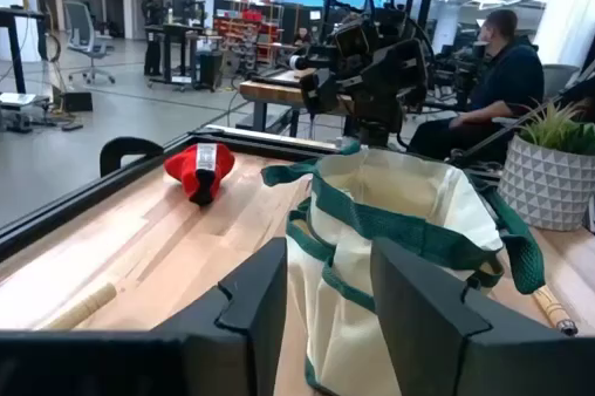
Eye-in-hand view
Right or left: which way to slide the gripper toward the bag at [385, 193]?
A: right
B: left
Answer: A: right
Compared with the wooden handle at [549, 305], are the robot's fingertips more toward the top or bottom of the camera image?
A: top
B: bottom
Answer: A: top
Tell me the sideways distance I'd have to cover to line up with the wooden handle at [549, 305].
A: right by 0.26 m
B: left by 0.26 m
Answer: A: right by 0.26 m
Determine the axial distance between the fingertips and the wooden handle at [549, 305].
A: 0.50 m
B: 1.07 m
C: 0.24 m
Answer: C: 0.24 m
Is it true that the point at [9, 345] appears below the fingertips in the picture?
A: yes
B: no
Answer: A: yes
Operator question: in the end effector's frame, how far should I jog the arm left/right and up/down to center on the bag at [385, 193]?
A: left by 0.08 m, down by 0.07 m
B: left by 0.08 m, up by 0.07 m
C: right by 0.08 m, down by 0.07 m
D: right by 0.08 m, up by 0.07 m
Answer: C: right by 0.08 m, down by 0.07 m
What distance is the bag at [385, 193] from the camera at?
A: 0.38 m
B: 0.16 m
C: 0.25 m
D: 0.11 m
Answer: A: 0.38 m
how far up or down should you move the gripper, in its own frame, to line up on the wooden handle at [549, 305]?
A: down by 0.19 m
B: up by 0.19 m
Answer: A: down by 0.19 m
